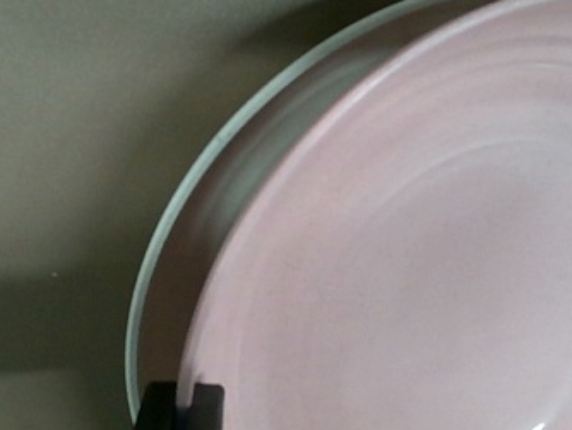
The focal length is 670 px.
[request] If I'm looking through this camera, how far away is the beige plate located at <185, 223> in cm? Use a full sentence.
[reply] The camera sees the beige plate located at <185, 223> at a depth of 16.6 cm.
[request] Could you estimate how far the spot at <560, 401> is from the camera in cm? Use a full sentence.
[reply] From the lens, the spot at <560, 401> is about 20.6 cm away.
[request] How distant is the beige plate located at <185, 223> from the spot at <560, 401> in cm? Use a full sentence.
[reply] The beige plate located at <185, 223> lies at a distance from the spot at <560, 401> of about 12.6 cm.
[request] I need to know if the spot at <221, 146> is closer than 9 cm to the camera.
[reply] No.
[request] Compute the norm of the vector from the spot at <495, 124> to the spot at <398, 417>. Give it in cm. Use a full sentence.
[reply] The actual distance between the spot at <495, 124> and the spot at <398, 417> is close to 8.6 cm.
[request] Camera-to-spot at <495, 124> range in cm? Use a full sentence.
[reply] The spot at <495, 124> sits 16.2 cm from the camera.
